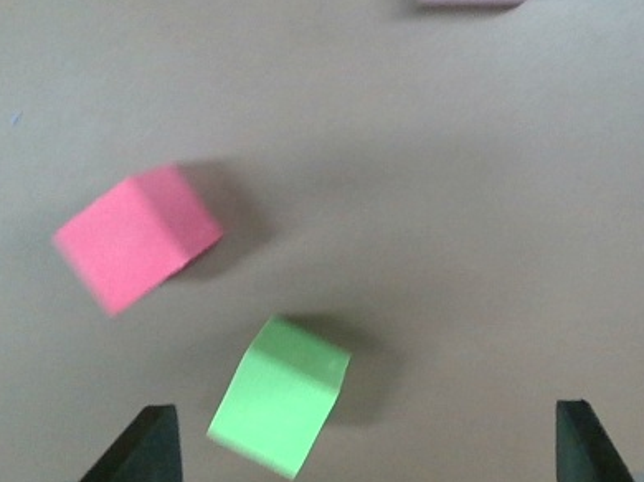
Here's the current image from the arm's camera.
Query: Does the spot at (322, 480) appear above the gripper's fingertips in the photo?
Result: no
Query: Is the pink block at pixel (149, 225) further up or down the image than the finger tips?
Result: up
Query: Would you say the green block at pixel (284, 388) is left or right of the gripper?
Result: left
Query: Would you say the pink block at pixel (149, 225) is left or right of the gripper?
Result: left
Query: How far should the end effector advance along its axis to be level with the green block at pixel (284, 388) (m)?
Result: 0.205 m
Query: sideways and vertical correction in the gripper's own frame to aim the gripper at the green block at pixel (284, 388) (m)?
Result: left by 0.062 m, down by 0.089 m
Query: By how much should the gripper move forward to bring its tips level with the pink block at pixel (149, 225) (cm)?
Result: 20.7 cm
